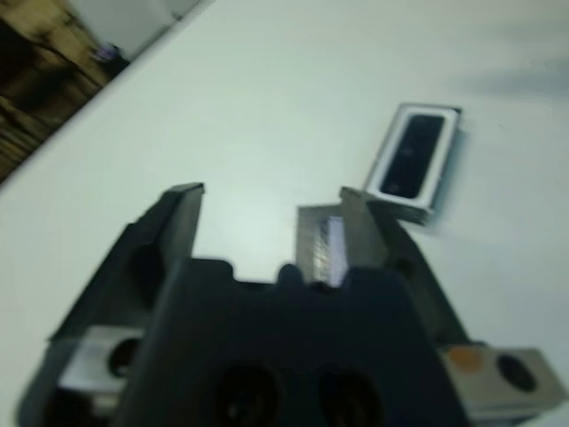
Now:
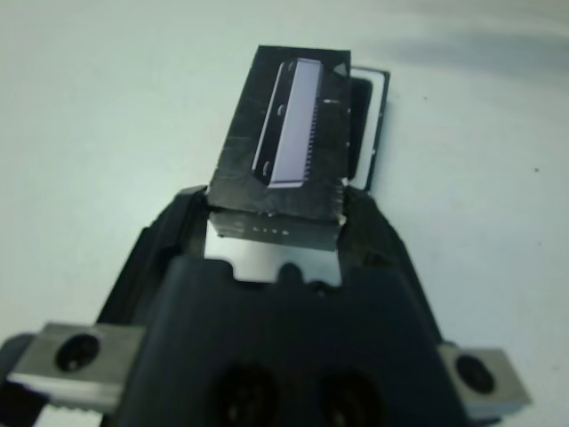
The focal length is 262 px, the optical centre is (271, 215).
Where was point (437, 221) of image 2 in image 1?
[499, 238]
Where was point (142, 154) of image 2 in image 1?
[255, 178]
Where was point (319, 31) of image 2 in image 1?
[400, 70]
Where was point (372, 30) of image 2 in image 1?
[452, 65]
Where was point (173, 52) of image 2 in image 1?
[278, 100]
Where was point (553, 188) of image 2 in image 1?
out of view
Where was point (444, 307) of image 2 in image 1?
[494, 309]
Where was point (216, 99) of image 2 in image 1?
[309, 135]
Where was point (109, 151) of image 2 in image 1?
[233, 176]
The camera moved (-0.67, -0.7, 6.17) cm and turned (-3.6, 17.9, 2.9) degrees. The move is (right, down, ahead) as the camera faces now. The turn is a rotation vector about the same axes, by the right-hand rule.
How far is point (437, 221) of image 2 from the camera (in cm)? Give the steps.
Match in image 1: (499, 238)
Lens distortion: small
Corrected for the turn = (499, 238) rotated by (3.6, -17.9, -2.9) degrees = (383, 211)
Parallax in x = 383 - 437 = -54 px
Pixels from centre = 383 - 271 = 112 px
Depth = (focal length × move right - pixels from centre × move ahead) / parallax = (262 × (-0.67) - 112 × 6.17) / (-54) = (-175.54 - 691.04) / (-54) = -866.58 / (-54) = 16.0 cm
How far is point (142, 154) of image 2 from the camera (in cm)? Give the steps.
Match in image 1: (255, 178)
Lens distortion: small
Corrected for the turn = (255, 178) rotated by (3.6, -17.9, -2.9) degrees = (165, 161)
Parallax in x = 165 - 142 = 23 px
Pixels from centre = 165 - 271 = -106 px
Depth = (focal length × move right - pixels from centre × move ahead) / parallax = (262 × (-0.67) - (-106) × 6.17) / 23 = (-175.54 - (-654.02)) / 23 = 478.48 / 23 = 20.8 cm
